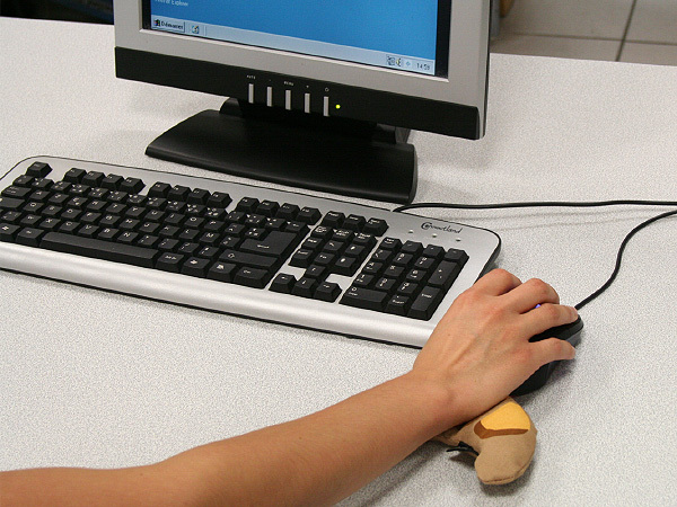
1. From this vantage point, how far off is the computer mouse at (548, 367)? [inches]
36.7 in
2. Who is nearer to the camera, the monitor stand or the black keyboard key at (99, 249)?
the black keyboard key
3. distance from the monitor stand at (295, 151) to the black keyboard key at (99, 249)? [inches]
10.3 in
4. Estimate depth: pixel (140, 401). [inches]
36.5 in
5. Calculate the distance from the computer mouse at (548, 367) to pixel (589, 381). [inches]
1.4 in
